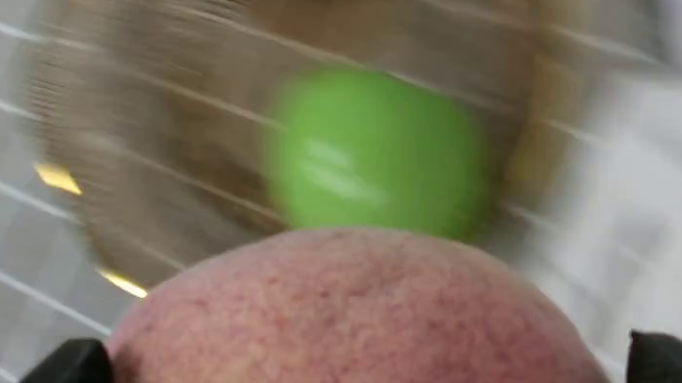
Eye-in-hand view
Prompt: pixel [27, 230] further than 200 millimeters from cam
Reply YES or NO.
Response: YES

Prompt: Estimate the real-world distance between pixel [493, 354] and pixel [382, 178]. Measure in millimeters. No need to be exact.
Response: approximately 185 millimeters

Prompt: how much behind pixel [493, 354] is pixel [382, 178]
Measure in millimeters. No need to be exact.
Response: approximately 184 millimeters

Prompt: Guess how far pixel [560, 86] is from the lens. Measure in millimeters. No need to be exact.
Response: approximately 341 millimeters

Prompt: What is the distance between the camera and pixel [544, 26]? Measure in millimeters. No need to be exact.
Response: approximately 348 millimeters

